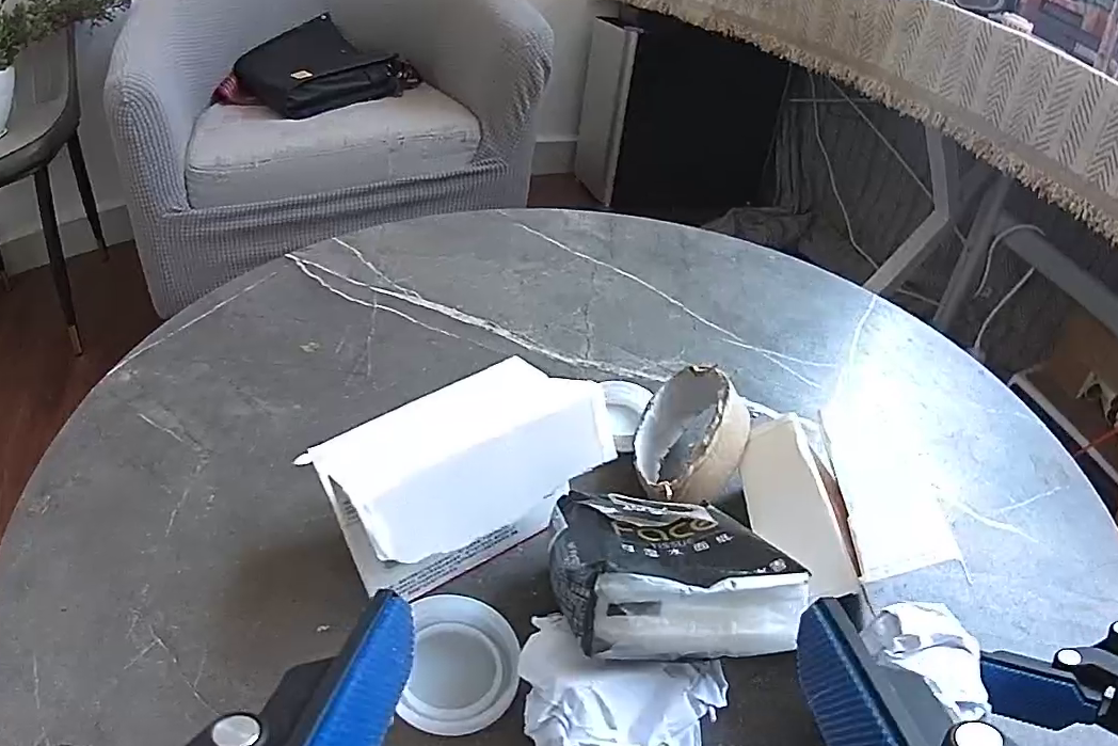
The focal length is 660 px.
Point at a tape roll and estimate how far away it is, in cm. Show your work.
Pixel: (699, 434)
Opposite edges: (639, 425), (746, 442)
Apparent size = sqrt((746 - 639)^2 + (442 - 425)^2) = 108 px
Physical size: about 3.8 cm
Depth = focal length * physical size / apparent size = 660 * 3.8 / 108 = 23.2 cm
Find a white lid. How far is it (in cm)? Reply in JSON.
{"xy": [457, 675], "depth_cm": 17.3}
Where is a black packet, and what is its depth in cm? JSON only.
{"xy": [670, 580], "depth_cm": 13.8}
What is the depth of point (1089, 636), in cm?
20.4
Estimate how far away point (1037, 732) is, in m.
0.173
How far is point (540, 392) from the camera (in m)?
0.182
